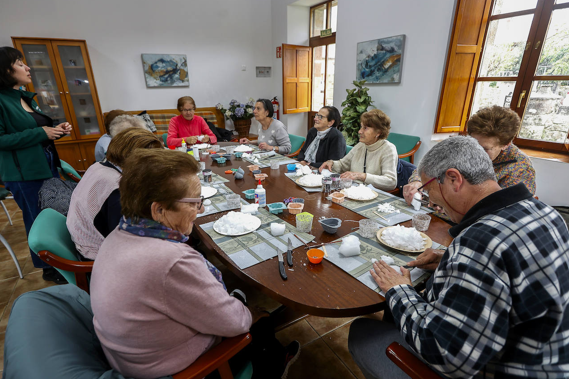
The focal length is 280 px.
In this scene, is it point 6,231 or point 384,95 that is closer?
point 6,231

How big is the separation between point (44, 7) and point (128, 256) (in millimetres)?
5877

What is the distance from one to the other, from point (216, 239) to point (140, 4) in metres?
5.69

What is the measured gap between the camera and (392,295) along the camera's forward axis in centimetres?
91

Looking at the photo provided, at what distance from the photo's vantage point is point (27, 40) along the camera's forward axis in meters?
4.10

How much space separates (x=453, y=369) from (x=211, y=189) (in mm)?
1575

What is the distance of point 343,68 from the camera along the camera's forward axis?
4.69 metres

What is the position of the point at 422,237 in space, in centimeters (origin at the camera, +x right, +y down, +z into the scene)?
(63, 22, 127)

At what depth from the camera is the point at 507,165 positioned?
5.75 ft

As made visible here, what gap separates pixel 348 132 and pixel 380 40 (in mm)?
1321

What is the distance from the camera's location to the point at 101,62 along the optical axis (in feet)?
16.3

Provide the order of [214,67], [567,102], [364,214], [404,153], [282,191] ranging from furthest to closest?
[214,67]
[404,153]
[567,102]
[282,191]
[364,214]

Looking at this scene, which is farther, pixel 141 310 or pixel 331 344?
pixel 331 344

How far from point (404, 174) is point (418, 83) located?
1.84 meters

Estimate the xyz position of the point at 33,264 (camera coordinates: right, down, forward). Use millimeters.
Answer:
(-2298, 690, 2537)

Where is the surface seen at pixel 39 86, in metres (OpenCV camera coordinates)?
(-3.87, -1.63, 4.40)

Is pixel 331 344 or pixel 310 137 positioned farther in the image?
pixel 310 137

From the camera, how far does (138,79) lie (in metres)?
5.30

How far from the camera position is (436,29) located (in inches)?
130

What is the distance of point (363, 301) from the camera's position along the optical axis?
3.09 feet

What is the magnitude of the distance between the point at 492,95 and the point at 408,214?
113 inches

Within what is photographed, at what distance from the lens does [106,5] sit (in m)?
4.84

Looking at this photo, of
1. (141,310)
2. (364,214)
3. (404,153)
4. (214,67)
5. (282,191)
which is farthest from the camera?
(214,67)
